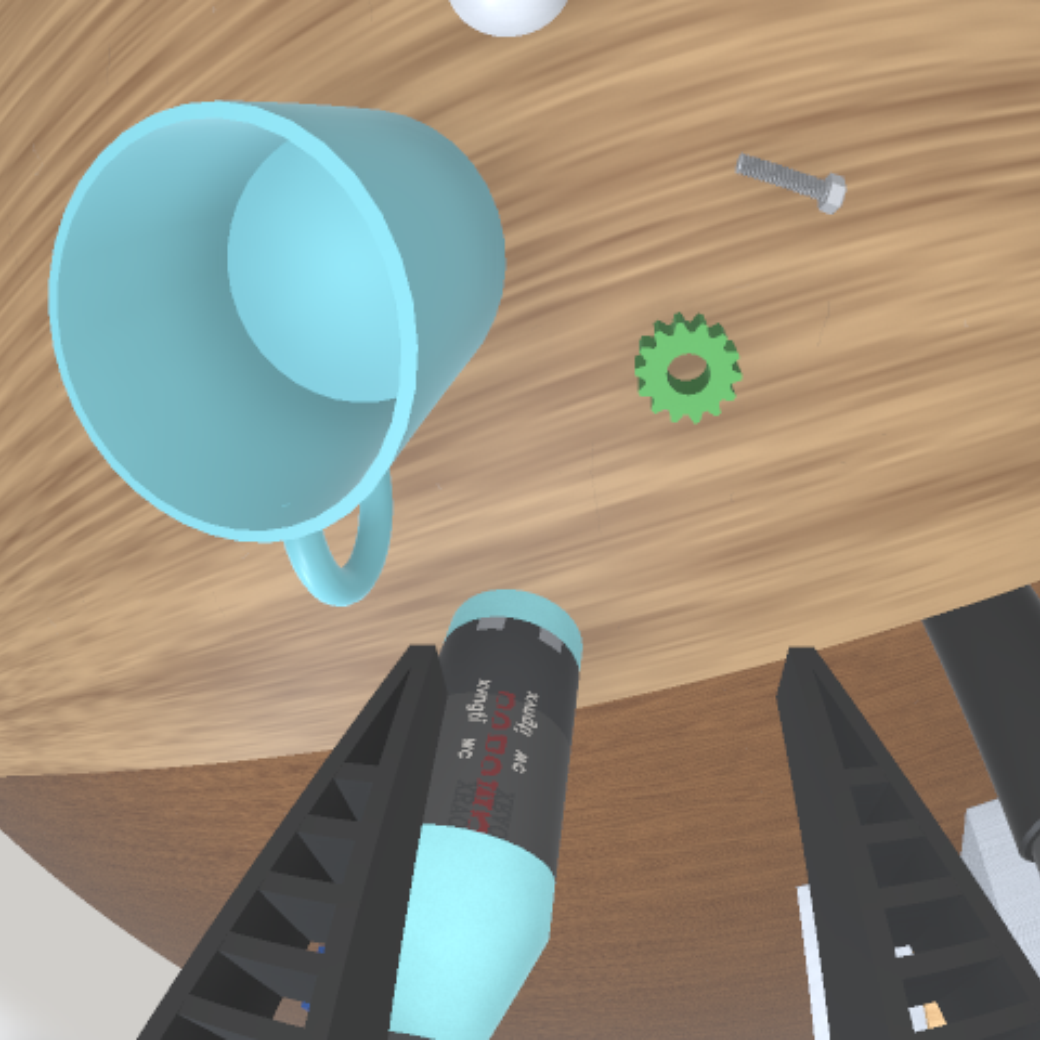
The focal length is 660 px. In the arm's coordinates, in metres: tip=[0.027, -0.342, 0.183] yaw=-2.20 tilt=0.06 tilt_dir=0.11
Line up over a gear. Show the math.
Gear: pixel (692, 388)
Spot straight below the gripper: (626, 450)
Error right in the image ~ 0.018 m
Error up in the image ~ 0.023 m
Image right, in the arm's axes = (cos(yaw), sin(yaw)) = (cos(-2.20), sin(-2.20)) = (-0.589, -0.808)
Image up, in the arm's axes = (-sin(yaw), cos(yaw)) = (0.808, -0.589)
Move = error right * image right + error up * image up = 0.018 * (-0.589, -0.808) + 0.023 * (0.808, -0.589) = (0.008, -0.028) m
Target = tip + move = (0.027, -0.342) + (0.008, -0.028) = (0.035, -0.370) m
Length of the move = sqrt(0.008**2 + (-0.028)**2) = 0.029 m
Lined up already (within 0.02 m)? 0.029 >= 0.02, so no
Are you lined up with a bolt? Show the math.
Bolt: pixel (796, 180)
Spot straight below the gripper: (626, 450)
Error right in the image ~ 0.042 m
Error up in the image ~ 0.081 m
Image right, in the arm's axes = (cos(yaw), sin(yaw)) = (cos(-2.20), sin(-2.20)) = (-0.589, -0.808)
Image up, in the arm's axes = (-sin(yaw), cos(yaw)) = (0.808, -0.589)
Move = error right * image right + error up * image up = 0.042 * (-0.589, -0.808) + 0.081 * (0.808, -0.589) = (0.041, -0.082) m
Target = tip + move = (0.027, -0.342) + (0.041, -0.082) = (0.068, -0.424) m
Length of the move = sqrt(0.041**2 + (-0.082)**2) = 0.092 m
Lined up (within 0.02 m)? 0.092 >= 0.02, so no
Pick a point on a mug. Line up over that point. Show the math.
Mug: pixel (271, 315)
Spot straight below the gripper: (626, 450)
Error right in the image ~ -0.106 m
Error up in the image ~ 0.047 m
Image right, in the arm's axes = (cos(yaw), sin(yaw)) = (cos(-2.20), sin(-2.20)) = (-0.589, -0.808)
Image up, in the arm's axes = (-sin(yaw), cos(yaw)) = (0.808, -0.589)
Move = error right * image right + error up * image up = -0.106 * (-0.589, -0.808) + 0.047 * (0.808, -0.589) = (0.100, 0.058) m
Target = tip + move = (0.027, -0.342) + (0.100, 0.058) = (0.127, -0.284) m
Length of the move = sqrt(0.100**2 + 0.058**2) = 0.116 m
Lined up already (within 0.02 m)? 0.116 >= 0.02, so no
